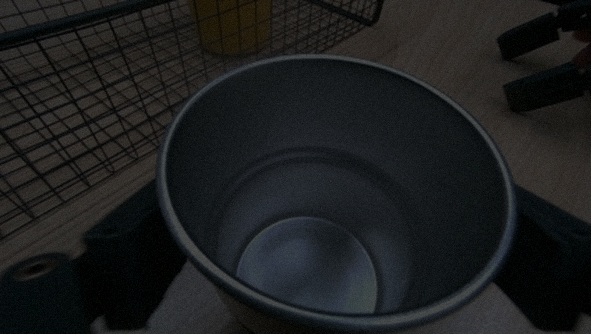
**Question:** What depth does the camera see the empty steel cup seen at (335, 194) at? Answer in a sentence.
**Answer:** The z-distance from the camera to the empty steel cup seen at (335, 194) is 124 mm.

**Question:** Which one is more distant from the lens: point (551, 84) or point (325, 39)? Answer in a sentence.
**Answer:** Of the pair point (551, 84) and point (325, 39), the one farther out is point (325, 39).

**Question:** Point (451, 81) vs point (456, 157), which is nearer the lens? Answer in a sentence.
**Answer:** Of point (451, 81) and point (456, 157), the camera is closer to point (456, 157).

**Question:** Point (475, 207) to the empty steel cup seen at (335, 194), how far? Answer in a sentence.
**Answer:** Point (475, 207) and the empty steel cup seen at (335, 194) are 61 mm apart.

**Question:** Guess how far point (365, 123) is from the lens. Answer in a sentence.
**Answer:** Measured from the camera, point (365, 123) is 105 mm away.

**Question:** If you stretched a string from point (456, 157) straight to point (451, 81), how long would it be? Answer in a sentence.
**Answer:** The 3D distance between point (456, 157) and point (451, 81) comes to 192 mm.

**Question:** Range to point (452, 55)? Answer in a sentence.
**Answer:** The distance between the lens and point (452, 55) is 272 mm.

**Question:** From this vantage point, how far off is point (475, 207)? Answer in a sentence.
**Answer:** From the lens, point (475, 207) is about 68 mm away.

